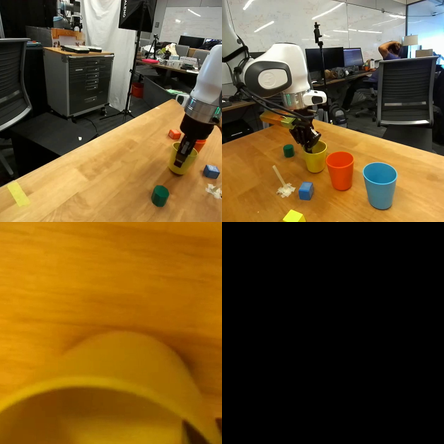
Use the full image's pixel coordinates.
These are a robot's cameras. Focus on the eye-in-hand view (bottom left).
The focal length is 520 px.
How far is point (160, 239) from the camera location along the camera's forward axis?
19.4cm

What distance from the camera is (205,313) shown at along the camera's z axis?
7.91 inches

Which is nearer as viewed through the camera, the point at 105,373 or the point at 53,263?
the point at 105,373

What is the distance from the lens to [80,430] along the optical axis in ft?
0.685

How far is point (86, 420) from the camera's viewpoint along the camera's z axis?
209mm

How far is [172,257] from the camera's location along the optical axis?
0.195 meters

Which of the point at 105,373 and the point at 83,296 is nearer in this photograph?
the point at 105,373

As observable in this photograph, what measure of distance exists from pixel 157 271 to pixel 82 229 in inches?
1.24

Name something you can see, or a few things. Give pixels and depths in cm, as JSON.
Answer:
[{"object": "yellow cup", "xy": [123, 350], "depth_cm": 16.5}]

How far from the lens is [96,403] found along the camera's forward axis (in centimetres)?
20.8

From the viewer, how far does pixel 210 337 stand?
0.668ft

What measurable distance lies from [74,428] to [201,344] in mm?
61

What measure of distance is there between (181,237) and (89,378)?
87mm

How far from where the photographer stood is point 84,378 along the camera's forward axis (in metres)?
0.125

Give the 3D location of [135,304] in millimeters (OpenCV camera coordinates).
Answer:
(10, -11, 200)

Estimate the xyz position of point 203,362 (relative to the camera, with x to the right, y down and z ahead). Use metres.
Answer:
(0.037, 0.012, 0.207)

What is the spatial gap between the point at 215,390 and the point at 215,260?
0.170 ft
